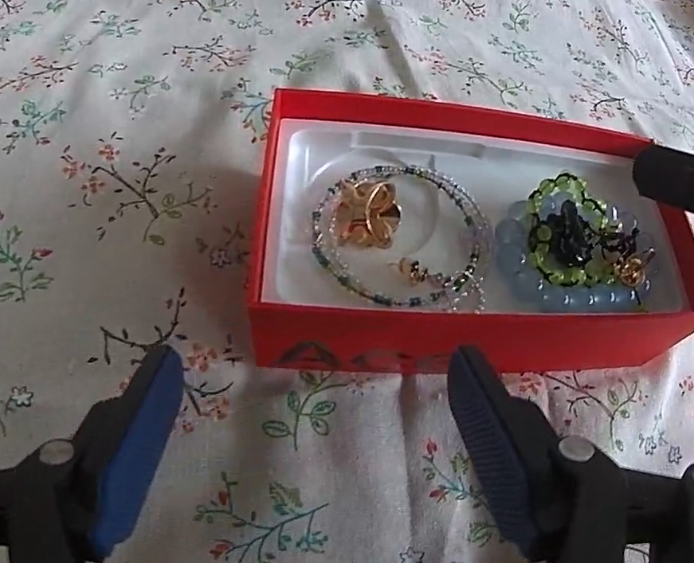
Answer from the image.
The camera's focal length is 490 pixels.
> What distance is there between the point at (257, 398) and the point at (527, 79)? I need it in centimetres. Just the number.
26.3
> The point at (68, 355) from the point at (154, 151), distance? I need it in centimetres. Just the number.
10.8
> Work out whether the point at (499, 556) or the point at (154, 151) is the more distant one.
point at (154, 151)
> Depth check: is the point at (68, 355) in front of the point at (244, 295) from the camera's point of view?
Yep
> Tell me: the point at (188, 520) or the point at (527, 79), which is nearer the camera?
point at (188, 520)
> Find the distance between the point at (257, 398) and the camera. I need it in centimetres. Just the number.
17.5
